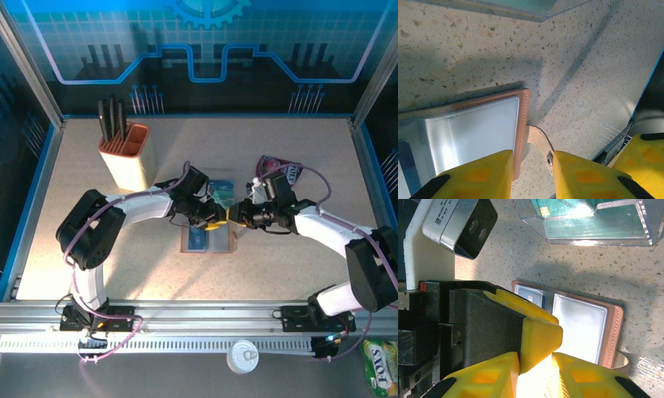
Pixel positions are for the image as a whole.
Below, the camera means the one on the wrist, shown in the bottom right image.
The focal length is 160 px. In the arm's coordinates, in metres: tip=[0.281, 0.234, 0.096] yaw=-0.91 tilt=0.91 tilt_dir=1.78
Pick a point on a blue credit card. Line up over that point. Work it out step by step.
Blue credit card: at (529, 295)
Spot straight below the gripper: (533, 360)
Gap right in the picture ≈ -0.093 m
Gap up in the picture ≈ 0.028 m
Picture right, in the arm's axes = (cos(yaw), sin(yaw)) = (cos(-0.91), sin(-0.91)) = (0.614, -0.790)
Picture up, in the arm's axes = (-sin(yaw), cos(yaw)) = (0.790, 0.614)
Move = gap right × picture right + gap up × picture up = -0.093 × (0.614, -0.790) + 0.028 × (0.790, 0.614) = (-0.035, 0.091) m
New position = tip + move = (0.281, 0.234) + (-0.035, 0.091) = (0.246, 0.325) m
Length of the move = √((-0.035)² + 0.091²) = 0.097 m
Lined up already (within 0.02 m)? 0.097 ≥ 0.02, so no
